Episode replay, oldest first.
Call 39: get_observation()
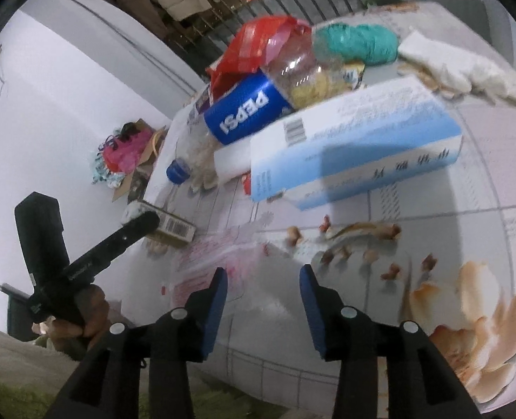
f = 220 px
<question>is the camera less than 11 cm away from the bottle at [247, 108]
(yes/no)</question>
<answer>No.</answer>
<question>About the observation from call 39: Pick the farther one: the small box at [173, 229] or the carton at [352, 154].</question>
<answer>The small box.</answer>
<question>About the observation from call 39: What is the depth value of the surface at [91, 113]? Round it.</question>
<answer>108 cm.</answer>
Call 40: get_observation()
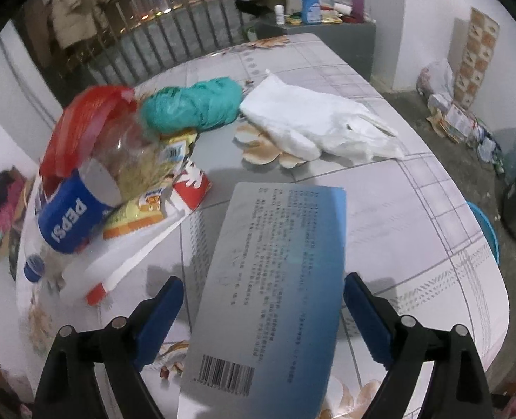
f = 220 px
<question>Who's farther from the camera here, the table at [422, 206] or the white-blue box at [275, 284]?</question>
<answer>The table.</answer>
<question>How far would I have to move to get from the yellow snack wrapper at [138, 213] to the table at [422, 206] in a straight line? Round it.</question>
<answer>23 cm.</answer>
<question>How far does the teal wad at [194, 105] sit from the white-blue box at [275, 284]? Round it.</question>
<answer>17 cm.</answer>
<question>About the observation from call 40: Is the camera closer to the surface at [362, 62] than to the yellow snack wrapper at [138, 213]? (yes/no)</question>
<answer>No.</answer>
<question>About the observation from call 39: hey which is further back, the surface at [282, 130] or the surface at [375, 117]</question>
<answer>The surface at [282, 130].</answer>
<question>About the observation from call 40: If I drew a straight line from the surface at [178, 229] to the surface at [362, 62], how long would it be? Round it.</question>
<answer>126 cm.</answer>
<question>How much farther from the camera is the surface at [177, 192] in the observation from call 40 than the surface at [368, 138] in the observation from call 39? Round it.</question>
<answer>6 cm.</answer>
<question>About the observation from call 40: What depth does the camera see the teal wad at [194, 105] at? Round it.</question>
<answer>18 cm.</answer>
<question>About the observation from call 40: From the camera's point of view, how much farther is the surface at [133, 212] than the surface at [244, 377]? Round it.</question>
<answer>9 cm.</answer>
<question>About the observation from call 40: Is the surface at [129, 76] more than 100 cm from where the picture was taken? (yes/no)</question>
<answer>Yes.</answer>
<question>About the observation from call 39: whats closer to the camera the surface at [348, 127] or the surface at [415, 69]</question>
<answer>The surface at [348, 127].</answer>
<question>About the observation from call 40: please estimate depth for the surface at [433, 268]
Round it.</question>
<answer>11 cm.</answer>
